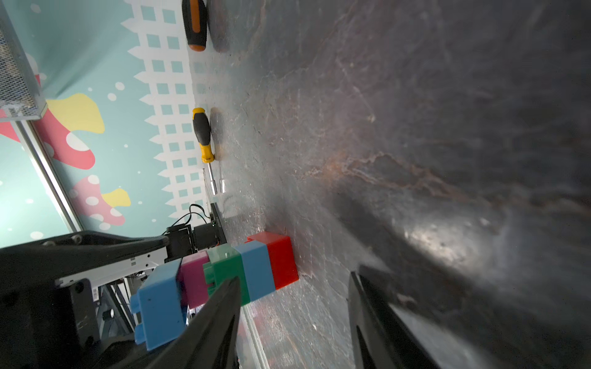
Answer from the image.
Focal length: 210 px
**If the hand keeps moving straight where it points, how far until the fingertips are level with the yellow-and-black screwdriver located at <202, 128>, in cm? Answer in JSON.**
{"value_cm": 35.7}

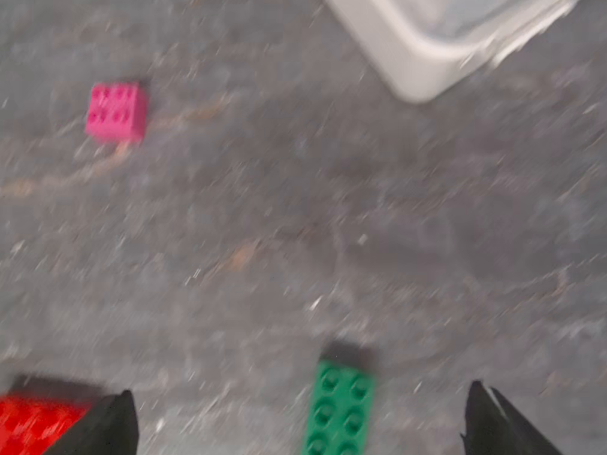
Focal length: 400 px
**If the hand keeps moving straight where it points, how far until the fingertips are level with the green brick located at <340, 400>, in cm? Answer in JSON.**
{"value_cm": 8.8}

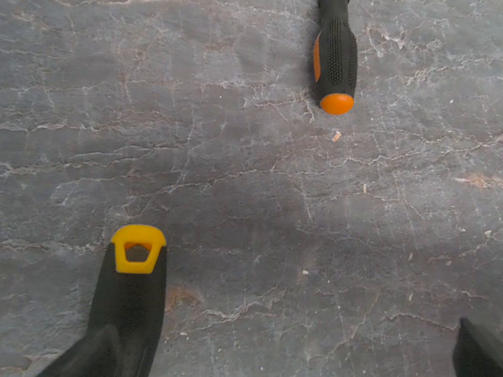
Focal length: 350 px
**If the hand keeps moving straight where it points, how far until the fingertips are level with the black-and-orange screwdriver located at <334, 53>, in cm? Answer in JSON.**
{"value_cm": 17.3}

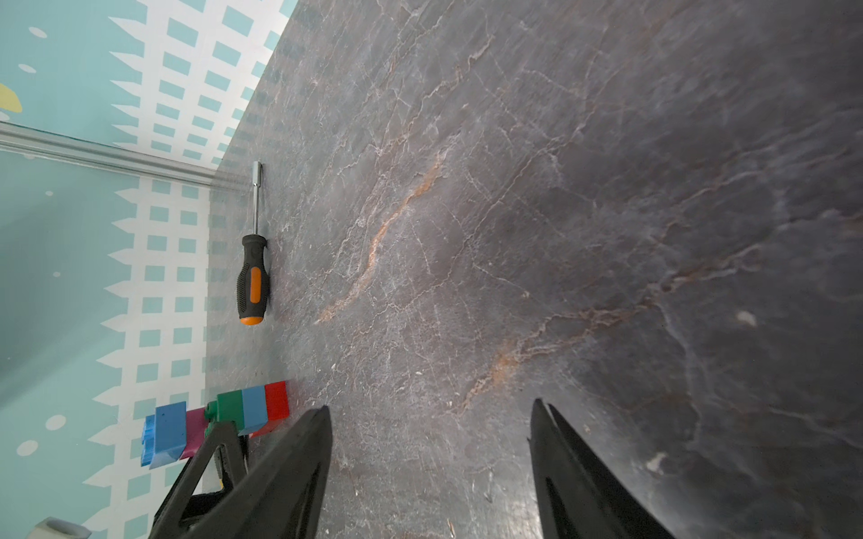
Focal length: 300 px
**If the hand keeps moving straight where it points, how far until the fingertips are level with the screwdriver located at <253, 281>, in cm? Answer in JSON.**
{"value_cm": 22.9}

